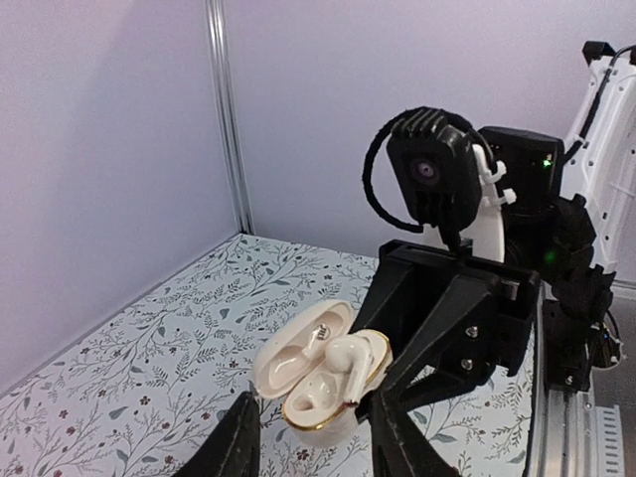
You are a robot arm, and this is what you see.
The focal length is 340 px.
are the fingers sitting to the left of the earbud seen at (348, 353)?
yes
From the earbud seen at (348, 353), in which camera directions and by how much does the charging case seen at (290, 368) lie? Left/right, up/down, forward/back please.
left: 2.2 cm, down: 0.7 cm, forward: 0.3 cm
